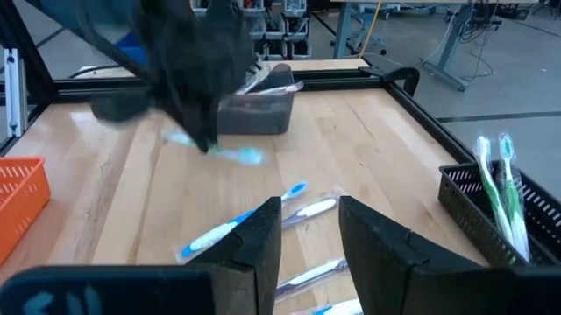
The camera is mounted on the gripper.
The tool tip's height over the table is 0.211 meters.
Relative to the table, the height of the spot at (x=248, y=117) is 0.036 meters.
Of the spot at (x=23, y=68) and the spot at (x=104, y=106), the spot at (x=23, y=68) is lower.
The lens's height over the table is 0.295 meters.
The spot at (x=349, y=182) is 0.000 meters above the table.
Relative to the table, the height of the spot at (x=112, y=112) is 0.166 meters.
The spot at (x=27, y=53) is 0.099 meters above the table.
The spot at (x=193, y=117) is 0.129 meters above the table.
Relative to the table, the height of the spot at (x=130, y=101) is 0.170 meters.
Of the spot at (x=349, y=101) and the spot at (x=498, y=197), the spot at (x=349, y=101) is lower.
